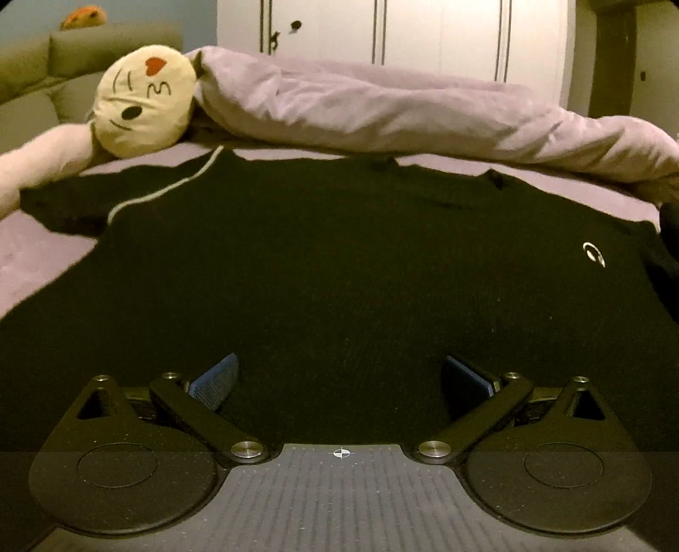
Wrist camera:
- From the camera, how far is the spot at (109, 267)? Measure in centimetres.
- That's 18.5cm.
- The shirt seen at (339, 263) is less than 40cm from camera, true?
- yes
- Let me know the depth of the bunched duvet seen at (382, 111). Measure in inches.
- Depth: 18.3in.
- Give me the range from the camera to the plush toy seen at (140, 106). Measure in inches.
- About 20.2in.
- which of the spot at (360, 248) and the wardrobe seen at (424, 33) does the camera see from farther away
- It's the wardrobe seen at (424, 33).
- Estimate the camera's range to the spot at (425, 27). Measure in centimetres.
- I'd say 146.6cm.
